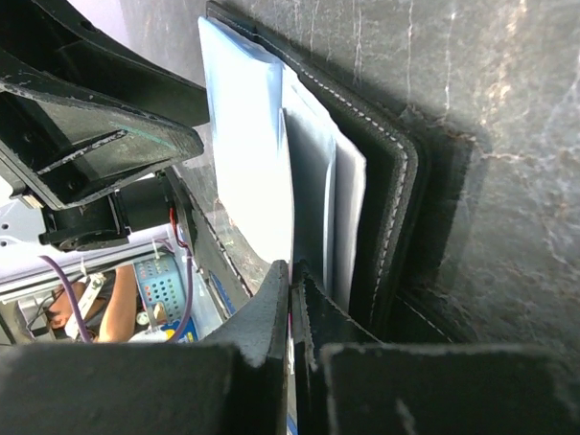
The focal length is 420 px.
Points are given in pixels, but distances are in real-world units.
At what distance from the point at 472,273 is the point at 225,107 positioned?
4.92 inches

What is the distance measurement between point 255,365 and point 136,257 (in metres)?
0.856

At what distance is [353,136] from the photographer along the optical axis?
0.348ft

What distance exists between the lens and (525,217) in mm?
70

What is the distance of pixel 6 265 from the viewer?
0.750 metres

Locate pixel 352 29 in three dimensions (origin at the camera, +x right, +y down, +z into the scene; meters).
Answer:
(0.015, -0.046, 0.101)

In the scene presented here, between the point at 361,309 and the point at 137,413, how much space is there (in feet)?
0.293

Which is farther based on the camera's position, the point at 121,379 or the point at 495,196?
the point at 495,196

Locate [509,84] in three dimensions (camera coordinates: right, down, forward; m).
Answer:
(0.036, -0.021, 0.066)

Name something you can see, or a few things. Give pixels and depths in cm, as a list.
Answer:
- sleeves (251, 151): 16.4 cm
- cover (395, 181): 9.0 cm

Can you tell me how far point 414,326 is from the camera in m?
0.108

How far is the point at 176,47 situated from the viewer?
0.306 metres

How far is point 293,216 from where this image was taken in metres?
0.136

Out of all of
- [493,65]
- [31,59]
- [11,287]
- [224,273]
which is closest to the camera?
[493,65]

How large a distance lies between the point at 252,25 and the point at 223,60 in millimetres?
17

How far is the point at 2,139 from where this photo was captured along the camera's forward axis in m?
0.187

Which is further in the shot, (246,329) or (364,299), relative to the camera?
(364,299)

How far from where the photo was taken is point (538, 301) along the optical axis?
0.072 m
